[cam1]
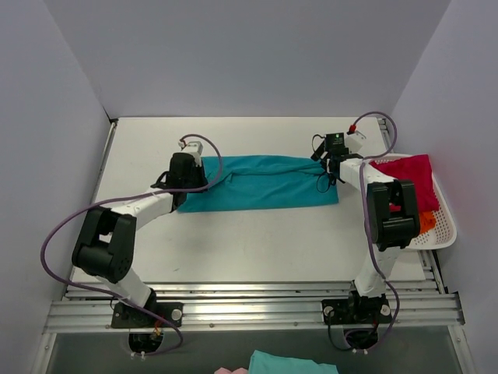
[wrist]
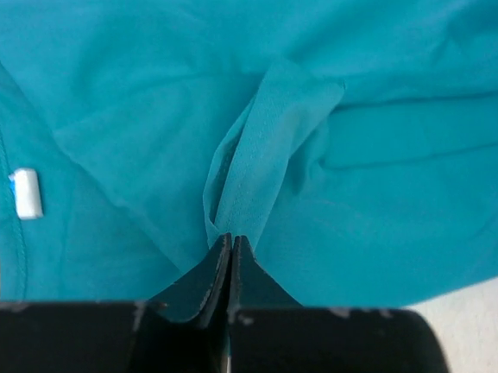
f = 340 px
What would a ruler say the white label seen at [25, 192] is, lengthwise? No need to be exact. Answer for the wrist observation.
29 millimetres
